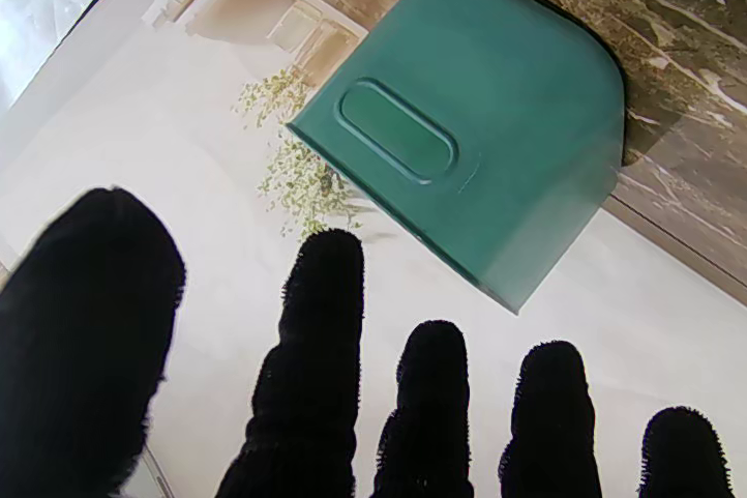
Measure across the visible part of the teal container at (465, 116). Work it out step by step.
True size: about 14.2 cm
Opposite edges: (399, 221), (569, 21)
Apparent size = sqrt((569 - 399)^2 + (221 - 21)^2) = 262 px
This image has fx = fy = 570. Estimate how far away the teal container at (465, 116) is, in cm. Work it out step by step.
Distance from the camera = focal length * true size / apparent size = 570 * 14.2 / 262 = 30.9 cm
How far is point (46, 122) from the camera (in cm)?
106.0
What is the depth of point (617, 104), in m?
0.326
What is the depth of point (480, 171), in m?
0.302
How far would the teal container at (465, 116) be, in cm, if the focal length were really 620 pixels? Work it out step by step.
Distance from the camera = focal length * true size / apparent size = 620 * 14.2 / 262 = 33.6 cm
